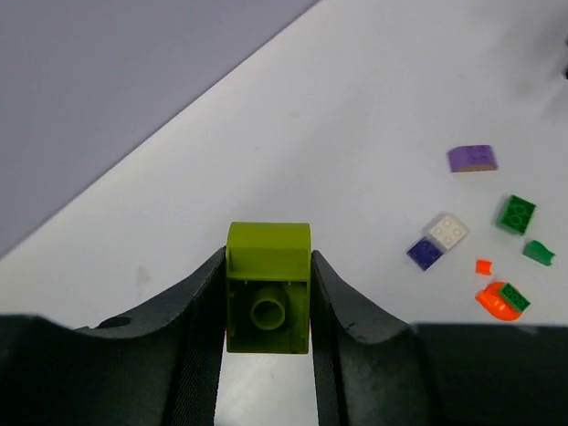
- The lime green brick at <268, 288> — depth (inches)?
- Roughly 5.4 in
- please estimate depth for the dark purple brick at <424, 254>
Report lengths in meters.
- Roughly 0.454 m
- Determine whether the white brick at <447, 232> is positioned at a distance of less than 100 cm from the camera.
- Yes
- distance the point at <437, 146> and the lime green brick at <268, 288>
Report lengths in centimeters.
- Roughly 46.8 cm
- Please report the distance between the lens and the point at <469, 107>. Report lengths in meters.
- Roughly 0.544 m
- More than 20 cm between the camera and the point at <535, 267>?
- Yes
